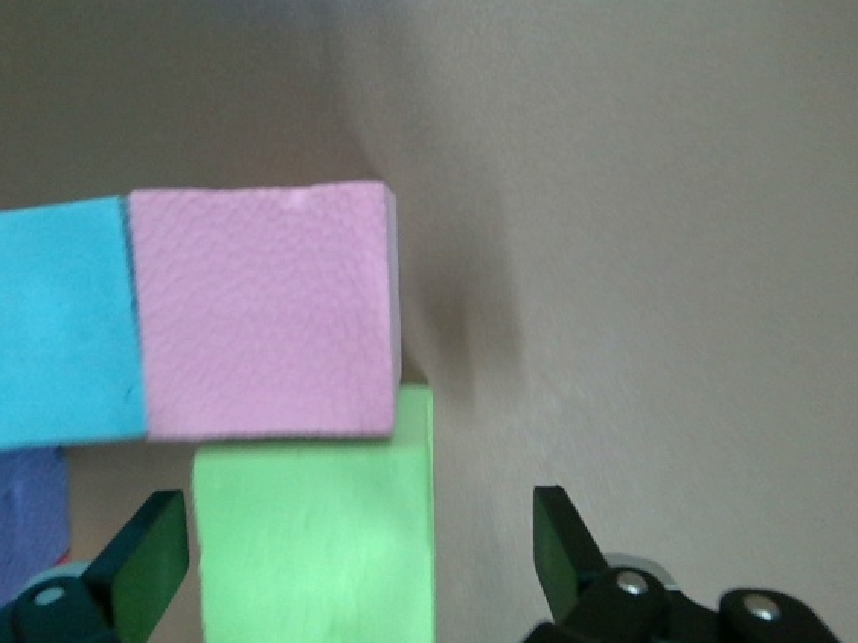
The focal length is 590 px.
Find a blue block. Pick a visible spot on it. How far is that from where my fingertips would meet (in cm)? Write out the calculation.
Where the fingertips would meet: at (361, 494), depth ≈ 16.4 cm
Blue block: at (22, 307), depth ≈ 14.3 cm
Forward = object depth - fingertip depth = 14.3 - 16.4 = -2.1 cm
Right of the fingertips ≈ -8.1 cm
Down from the fingertips ≈ -5.3 cm
Distance = √(forward² + right² + down²) = √((-2.1)² + (-8.1)² + (-5.3)²) = 9.9 cm
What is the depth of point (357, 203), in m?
0.136
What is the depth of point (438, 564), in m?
0.212
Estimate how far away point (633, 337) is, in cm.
20.3
